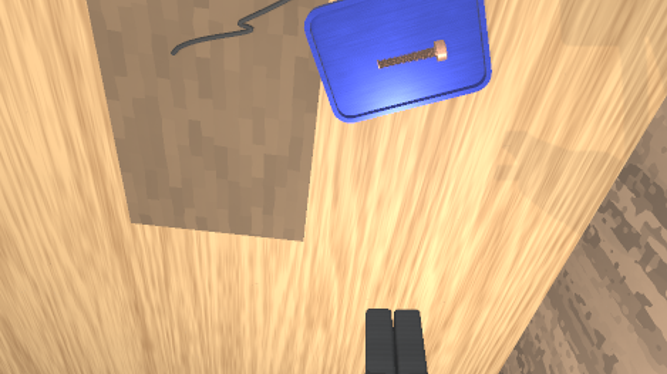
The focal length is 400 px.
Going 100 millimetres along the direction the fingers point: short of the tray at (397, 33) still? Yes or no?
yes
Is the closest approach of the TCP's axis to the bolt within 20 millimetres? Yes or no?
no
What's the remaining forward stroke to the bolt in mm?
About 283 millimetres, forward only.
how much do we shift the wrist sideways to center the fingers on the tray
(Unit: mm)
21 millimetres to the right to line up with the tray.
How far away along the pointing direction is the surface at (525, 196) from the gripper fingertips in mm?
About 299 millimetres along the axis.
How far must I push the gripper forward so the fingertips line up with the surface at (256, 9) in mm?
About 297 millimetres, forward only.
